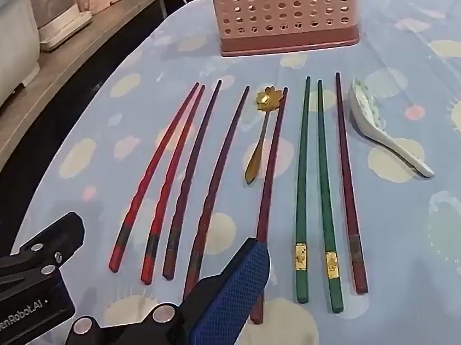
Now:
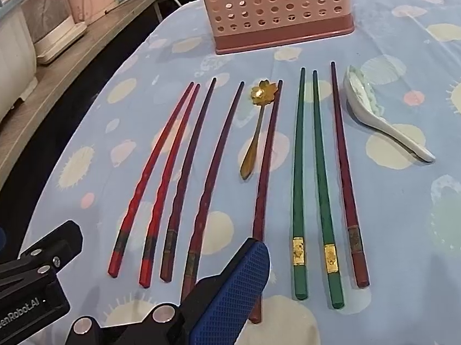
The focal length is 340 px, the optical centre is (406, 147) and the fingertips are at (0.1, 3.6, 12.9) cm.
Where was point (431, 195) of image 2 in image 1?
[428, 209]
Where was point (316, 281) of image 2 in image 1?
[317, 286]
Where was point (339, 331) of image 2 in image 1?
[338, 334]
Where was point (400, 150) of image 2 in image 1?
[400, 164]
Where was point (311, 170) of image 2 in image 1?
[314, 178]
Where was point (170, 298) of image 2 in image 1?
[171, 298]
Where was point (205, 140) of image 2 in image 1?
[209, 141]
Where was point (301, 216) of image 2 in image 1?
[303, 222]
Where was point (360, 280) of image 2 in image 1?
[359, 287]
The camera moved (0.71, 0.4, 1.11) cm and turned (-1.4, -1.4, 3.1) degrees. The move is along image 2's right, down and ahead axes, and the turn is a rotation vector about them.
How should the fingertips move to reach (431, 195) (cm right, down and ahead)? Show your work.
In image 1: (428, 209)
Lens distortion: small
Without the rotation = (428, 209) rotated by (1.4, 1.4, -3.1) degrees = (439, 199)
Shift in x = 439 - 431 = 8 px, too small to triangulate
Depth by eye ~ 22.8 cm
Right of the camera = (x - centre x) * depth / focal length = (431 - 406) * 22.8 / 340 = 1.7 cm
Down from the camera = (y - centre y) * depth / focal length = (195 - 147) * 22.8 / 340 = 3.2 cm
From the fingertips = (right, down, depth) - fingertips = (1.7, 3.2, 22.8) - (0.1, 3.6, 12.9) = (1.6, -0.4, 9.9) cm
Is that point where the fingertips would close? no
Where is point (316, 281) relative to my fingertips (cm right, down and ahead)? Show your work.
In image 1: (317, 286)
Lens distortion: large, but it mostly cancels out here
Without the rotation = (317, 286) rotated by (1.4, 1.4, -3.1) degrees = (334, 280)
Shift in x = 334 - 316 = 18 px
Pixels from centre = 334 - 406 = -72 px
Depth = (focal length * move right - pixels from centre * move ahead) / shift = (340 * 0.71 - (-72) * 1.11) / 18 = (241.4 - (-79.92)) / 18 = 321.32 / 18 = 17.9 cm
Right of the camera ~ -5.1 cm
Down from the camera ~ 7.7 cm
From the fingertips = (right, down, depth) - fingertips = (-5.1, 7.7, 17.9) - (0.1, 3.6, 12.9) = (-5.2, 4.1, 5.0) cm
Is that point where the fingertips would close? no
